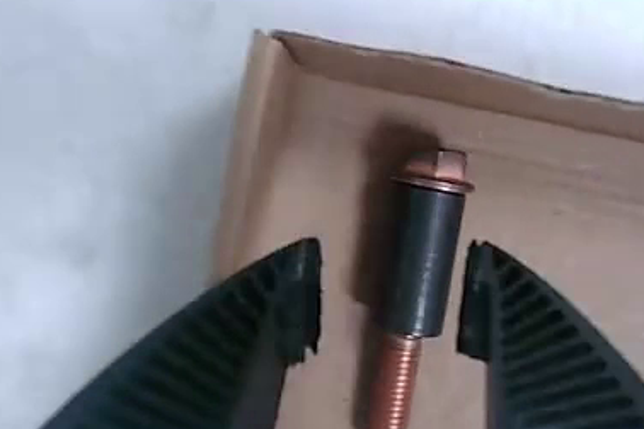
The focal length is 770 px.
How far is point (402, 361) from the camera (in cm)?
18.3
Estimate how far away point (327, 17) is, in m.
0.191
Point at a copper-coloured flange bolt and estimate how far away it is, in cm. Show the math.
Location: (433, 181)
Edge pixels: (384, 299), (445, 307)
Size in the image = sqrt((445 - 384)^2 + (307 - 299)^2) = 62 px
True size: about 1.4 cm
Depth = focal length * true size / size in the image = 770 * 1.4 / 62 = 17.4 cm
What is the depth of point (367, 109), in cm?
19.0
